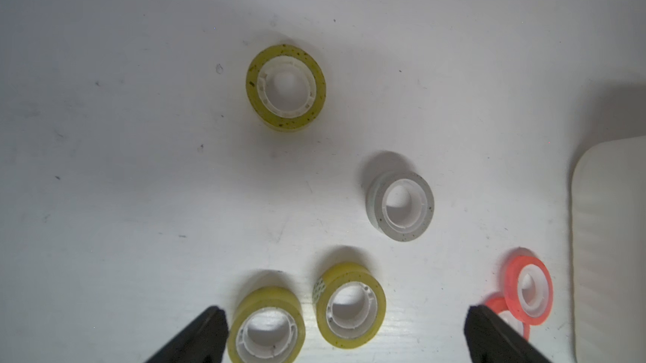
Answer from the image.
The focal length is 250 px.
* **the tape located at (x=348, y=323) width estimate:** 5 centimeters.
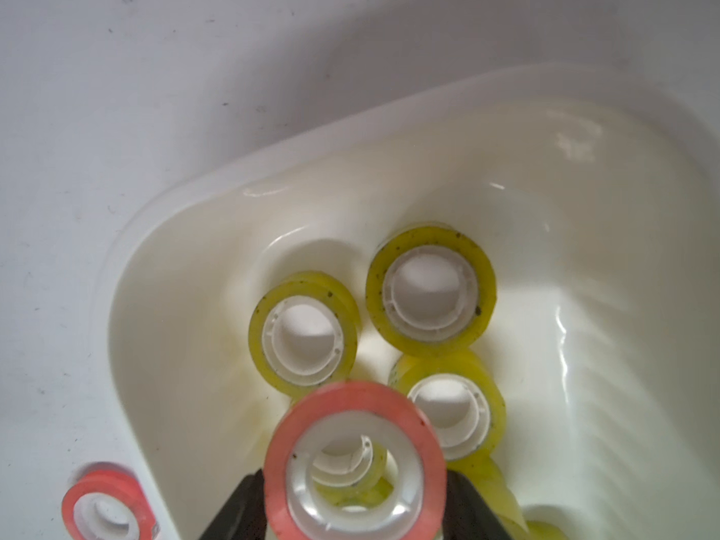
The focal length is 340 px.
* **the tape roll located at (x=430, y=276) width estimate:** 5 centimeters.
